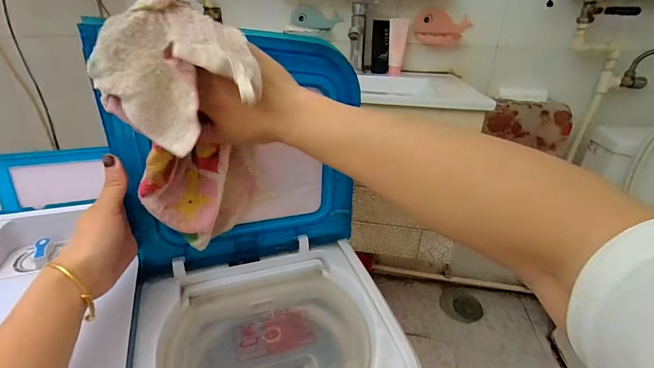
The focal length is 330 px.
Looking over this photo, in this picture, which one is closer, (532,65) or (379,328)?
(379,328)

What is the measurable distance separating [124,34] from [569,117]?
1016 mm

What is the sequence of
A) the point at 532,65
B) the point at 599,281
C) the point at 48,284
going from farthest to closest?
the point at 532,65 → the point at 48,284 → the point at 599,281

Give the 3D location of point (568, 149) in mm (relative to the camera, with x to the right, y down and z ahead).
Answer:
(715, -103, 988)

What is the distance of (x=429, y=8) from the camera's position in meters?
0.94

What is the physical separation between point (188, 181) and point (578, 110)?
3.478 feet

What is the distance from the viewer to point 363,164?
0.921ft

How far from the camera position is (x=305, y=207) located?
0.46 meters

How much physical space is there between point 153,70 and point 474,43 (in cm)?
95.8

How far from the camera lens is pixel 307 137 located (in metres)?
0.29

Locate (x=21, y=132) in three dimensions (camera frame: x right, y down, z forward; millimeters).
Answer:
(-804, -136, 874)

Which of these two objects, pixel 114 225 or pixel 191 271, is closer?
pixel 114 225

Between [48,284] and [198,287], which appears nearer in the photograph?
[48,284]

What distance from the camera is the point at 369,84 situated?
101.6 centimetres

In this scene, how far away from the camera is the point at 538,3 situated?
0.86 metres

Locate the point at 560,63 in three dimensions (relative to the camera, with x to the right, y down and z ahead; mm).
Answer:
(641, -332, 918)

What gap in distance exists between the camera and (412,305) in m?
1.22

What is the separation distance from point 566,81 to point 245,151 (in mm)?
978

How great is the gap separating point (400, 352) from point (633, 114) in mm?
1022

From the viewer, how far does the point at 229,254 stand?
439 millimetres

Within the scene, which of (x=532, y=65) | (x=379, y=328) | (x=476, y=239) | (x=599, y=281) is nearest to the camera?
(x=599, y=281)

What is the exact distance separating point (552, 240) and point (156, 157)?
0.31 metres

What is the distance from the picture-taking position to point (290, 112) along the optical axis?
0.956ft
